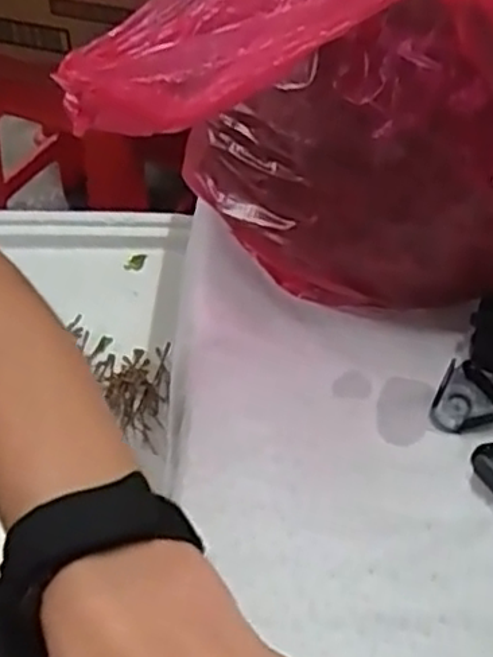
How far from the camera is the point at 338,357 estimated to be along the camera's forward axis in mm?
482

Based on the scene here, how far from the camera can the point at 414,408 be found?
45.8 centimetres

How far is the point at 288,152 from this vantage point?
17.73 inches

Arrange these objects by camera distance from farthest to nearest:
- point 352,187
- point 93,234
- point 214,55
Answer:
point 93,234 → point 352,187 → point 214,55

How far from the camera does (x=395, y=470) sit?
0.431m

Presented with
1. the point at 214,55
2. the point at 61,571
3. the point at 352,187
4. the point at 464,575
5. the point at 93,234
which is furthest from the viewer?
the point at 93,234

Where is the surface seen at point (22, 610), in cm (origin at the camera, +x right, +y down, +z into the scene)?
(-6.8, 8.4, 27.0)

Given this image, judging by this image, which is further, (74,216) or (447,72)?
(74,216)

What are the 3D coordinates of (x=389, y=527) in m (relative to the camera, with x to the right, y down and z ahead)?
(0.070, 0.094, 0.410)

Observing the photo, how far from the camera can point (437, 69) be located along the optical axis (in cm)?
43.1

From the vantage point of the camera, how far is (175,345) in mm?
476

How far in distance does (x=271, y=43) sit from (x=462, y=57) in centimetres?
13.6

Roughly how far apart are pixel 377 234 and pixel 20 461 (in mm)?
231

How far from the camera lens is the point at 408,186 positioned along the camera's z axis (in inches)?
16.81

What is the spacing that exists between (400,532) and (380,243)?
148mm

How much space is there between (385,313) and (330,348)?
4.4cm

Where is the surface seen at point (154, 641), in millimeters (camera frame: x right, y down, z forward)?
(-25, 87, 249)

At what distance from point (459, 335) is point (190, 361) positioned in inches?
6.39

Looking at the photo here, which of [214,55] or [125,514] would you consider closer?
[125,514]

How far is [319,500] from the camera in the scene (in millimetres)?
421

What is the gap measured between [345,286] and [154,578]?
0.805ft

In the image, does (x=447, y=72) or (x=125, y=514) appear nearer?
(x=125, y=514)

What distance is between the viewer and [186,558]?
0.277 m
